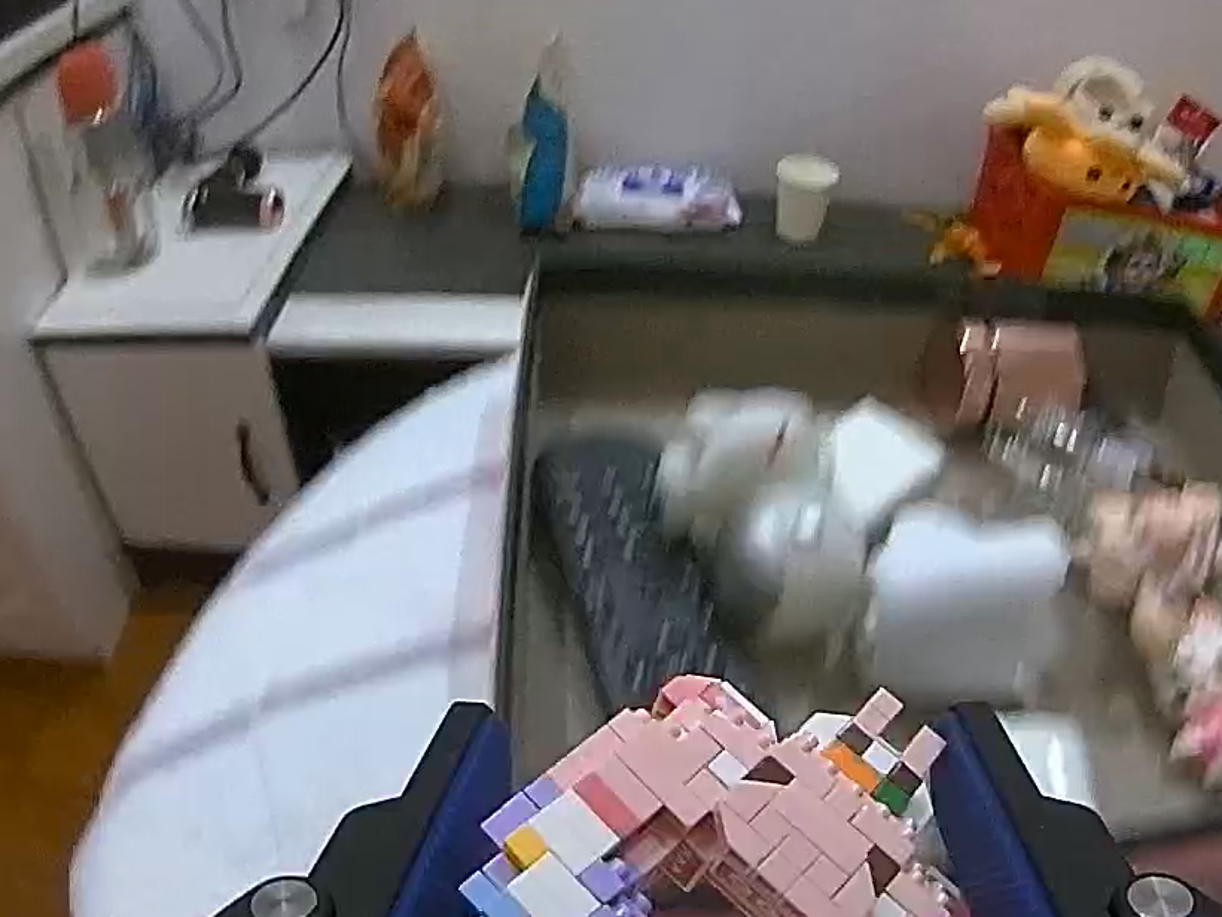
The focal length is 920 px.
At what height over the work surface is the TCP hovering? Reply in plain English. I'd estimate 114 mm.
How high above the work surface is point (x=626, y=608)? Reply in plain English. It's 16 mm up.
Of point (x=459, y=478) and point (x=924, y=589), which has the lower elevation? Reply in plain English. Point (x=459, y=478) is lower.
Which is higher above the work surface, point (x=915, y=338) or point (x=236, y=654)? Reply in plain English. Point (x=915, y=338) is higher.
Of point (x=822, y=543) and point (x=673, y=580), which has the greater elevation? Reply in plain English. It's point (x=822, y=543).
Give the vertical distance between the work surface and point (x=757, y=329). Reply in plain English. It's 28 mm up.
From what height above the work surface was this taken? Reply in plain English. The camera is at 230 mm.
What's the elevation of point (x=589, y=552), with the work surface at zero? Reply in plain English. Its height is 17 mm.
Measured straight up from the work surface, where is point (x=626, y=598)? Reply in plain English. It's 16 mm up.
